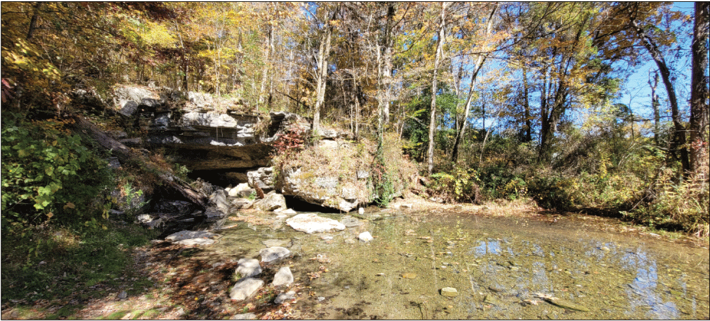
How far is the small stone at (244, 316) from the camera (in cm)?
271.9
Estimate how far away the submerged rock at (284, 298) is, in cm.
314.3
